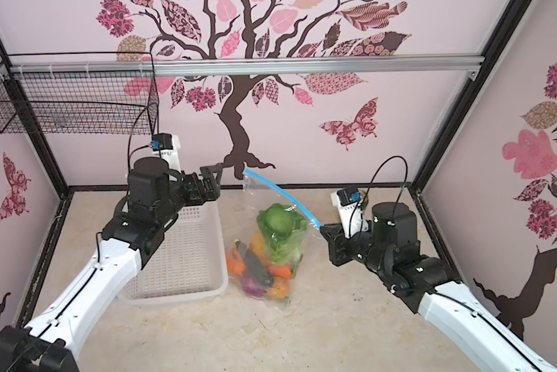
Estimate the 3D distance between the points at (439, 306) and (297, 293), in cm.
49.0
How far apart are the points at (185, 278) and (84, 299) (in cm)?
54.1
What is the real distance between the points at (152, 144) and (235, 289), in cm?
47.0
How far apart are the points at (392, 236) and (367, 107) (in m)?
0.609
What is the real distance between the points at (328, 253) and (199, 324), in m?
0.393
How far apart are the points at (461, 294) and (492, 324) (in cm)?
5.4
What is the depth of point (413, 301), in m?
0.567
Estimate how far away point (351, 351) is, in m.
0.896
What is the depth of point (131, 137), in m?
0.560
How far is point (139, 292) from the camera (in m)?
0.981
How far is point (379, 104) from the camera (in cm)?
107.4
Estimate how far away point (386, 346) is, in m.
0.908
